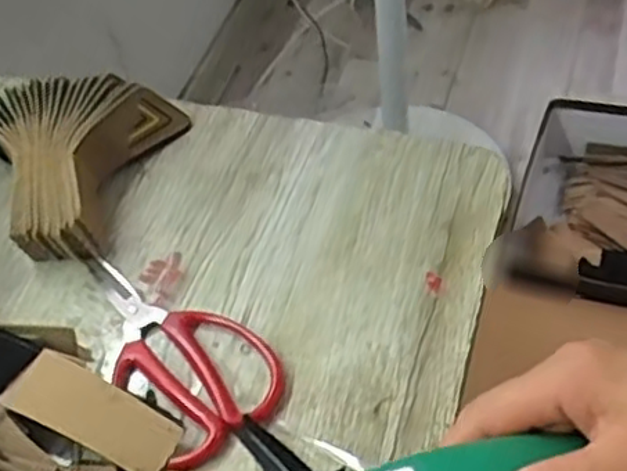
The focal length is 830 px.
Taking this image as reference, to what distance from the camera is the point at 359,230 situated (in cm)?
57.6

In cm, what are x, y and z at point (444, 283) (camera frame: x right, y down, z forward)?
(8.7, 3.2, 54.0)

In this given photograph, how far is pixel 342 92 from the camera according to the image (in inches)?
59.41

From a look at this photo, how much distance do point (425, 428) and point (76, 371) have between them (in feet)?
0.68

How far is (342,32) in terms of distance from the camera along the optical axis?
152.9 cm

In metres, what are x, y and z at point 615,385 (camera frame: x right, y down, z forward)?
(0.107, 0.053, 0.285)

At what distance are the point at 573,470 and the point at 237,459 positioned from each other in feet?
0.81

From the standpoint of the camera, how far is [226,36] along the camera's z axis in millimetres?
1609

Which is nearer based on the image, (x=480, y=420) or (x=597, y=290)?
(x=480, y=420)

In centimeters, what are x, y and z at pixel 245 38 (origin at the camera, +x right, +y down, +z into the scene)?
(-13.1, -38.5, 165.0)

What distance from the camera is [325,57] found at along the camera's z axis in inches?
60.29

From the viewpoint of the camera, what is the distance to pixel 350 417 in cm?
48.1

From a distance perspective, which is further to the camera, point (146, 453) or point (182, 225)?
point (182, 225)

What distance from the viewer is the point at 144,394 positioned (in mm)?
511

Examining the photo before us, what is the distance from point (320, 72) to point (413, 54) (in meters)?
0.17

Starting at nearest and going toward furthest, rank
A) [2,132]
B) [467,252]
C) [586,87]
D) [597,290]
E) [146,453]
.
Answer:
[146,453] → [467,252] → [2,132] → [597,290] → [586,87]

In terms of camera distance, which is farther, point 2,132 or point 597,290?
point 597,290

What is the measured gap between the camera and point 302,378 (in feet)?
1.66

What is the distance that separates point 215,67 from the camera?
62.06 inches

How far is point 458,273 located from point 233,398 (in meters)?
0.17

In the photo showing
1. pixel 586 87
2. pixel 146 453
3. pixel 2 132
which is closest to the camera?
pixel 146 453

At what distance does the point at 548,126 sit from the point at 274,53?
62.7 cm

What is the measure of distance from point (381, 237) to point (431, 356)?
0.10 meters
